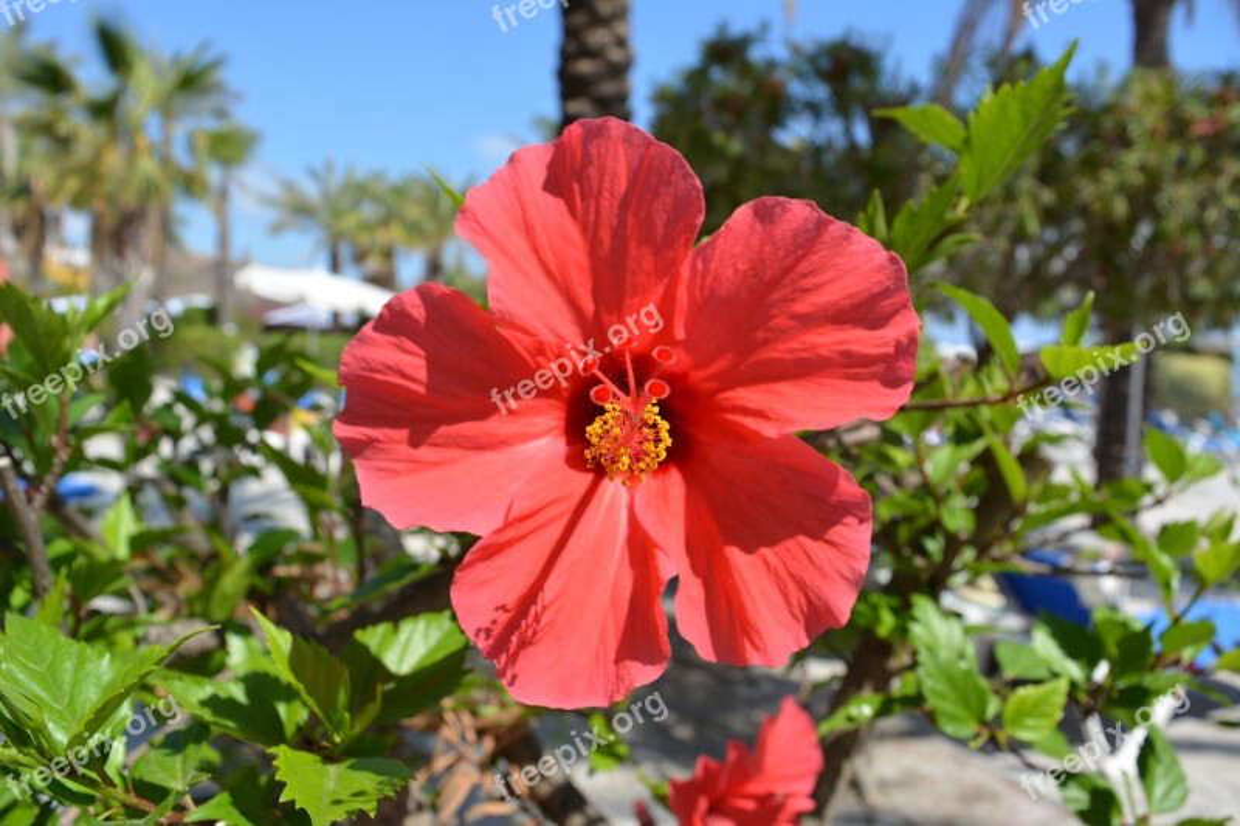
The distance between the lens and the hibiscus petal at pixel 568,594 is 24 centimeters.
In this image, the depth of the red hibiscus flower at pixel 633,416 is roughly 25 centimeters.
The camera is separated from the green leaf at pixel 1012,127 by 27 centimeters.
